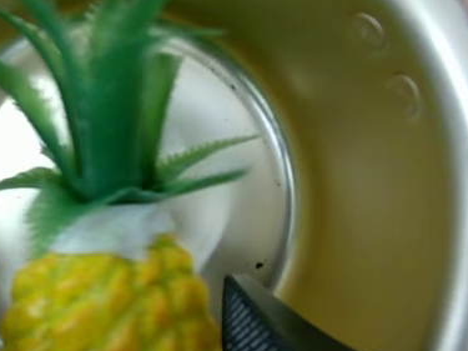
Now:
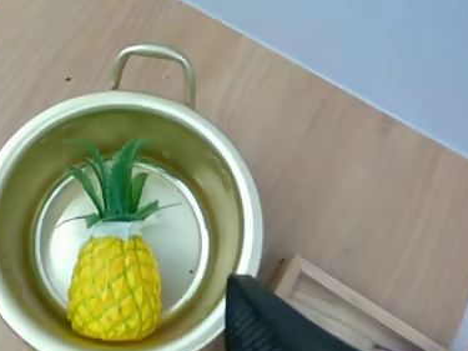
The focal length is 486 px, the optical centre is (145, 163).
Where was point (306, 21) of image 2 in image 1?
out of view
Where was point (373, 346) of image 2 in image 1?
out of view
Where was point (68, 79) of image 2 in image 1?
out of view
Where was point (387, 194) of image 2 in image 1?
out of view
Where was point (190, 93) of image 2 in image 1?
out of view
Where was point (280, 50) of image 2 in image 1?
out of view
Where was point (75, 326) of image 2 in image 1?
out of view
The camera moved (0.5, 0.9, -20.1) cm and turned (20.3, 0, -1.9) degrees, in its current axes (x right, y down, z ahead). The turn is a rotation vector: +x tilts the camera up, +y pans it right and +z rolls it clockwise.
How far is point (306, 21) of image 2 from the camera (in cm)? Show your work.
Match in image 1: out of view, so can't triangulate
Depth by eye: about 35.3 cm
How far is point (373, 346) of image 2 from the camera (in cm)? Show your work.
Match in image 1: out of view, so can't triangulate
Depth by eye: about 31.6 cm
